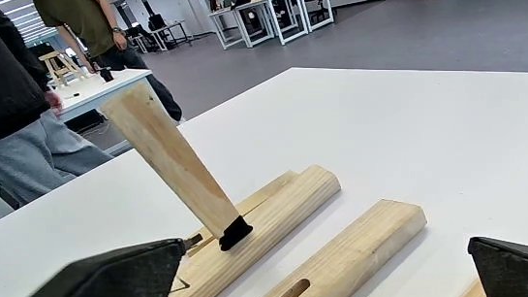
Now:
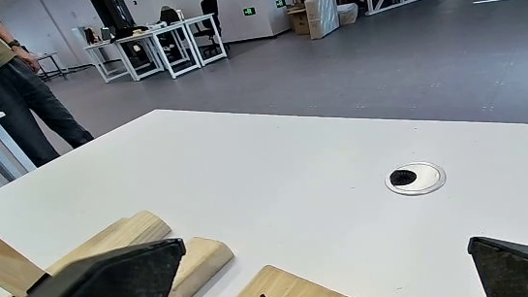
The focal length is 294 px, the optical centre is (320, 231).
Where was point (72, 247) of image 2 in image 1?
[237, 195]
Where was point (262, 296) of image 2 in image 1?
hidden
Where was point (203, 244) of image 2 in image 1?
[397, 207]
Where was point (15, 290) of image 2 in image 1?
[216, 229]
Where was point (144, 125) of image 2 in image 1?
[282, 83]
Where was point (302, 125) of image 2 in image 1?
[479, 81]
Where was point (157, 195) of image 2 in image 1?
[313, 152]
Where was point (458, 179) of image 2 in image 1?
out of view
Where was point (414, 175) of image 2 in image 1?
out of view
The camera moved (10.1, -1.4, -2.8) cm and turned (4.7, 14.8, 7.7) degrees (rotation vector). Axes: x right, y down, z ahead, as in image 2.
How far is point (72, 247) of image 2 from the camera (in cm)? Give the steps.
Match in image 1: (237, 195)
Lens distortion: small
Corrected for the turn = (237, 195) rotated by (-4.7, -14.8, -7.7) degrees = (144, 235)
Disparity in x = 144 - 72 = 72 px
Pixels from centre = 144 - 320 = -176 px
Depth = (focal length * move right - pixels from centre * move ahead) / disparity = (294 * 10.1 - (-176) * (-2.8)) / 72 = (2969.4 - 492.8) / 72 = 2476.6 / 72 = 34.4 cm
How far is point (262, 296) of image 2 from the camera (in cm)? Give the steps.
Match in image 1: hidden, so can't triangulate
Depth ≈ 19.2 cm
